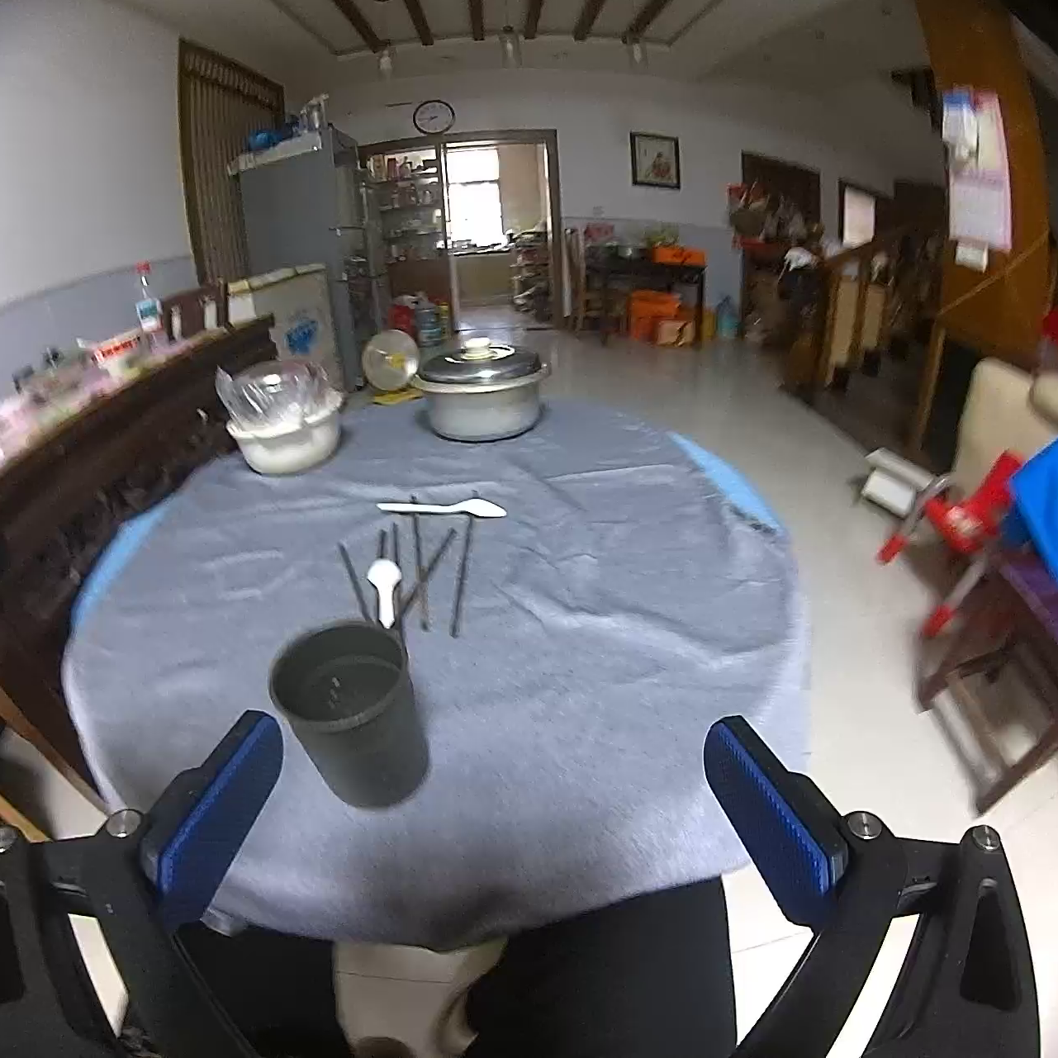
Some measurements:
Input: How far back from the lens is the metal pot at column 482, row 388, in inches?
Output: Approximately 26.7 in.
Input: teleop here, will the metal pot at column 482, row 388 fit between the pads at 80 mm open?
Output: no
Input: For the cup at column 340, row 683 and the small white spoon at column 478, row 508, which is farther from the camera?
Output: The small white spoon is further.
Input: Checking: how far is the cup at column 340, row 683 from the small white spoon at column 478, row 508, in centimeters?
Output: I'd say 33.3 cm.
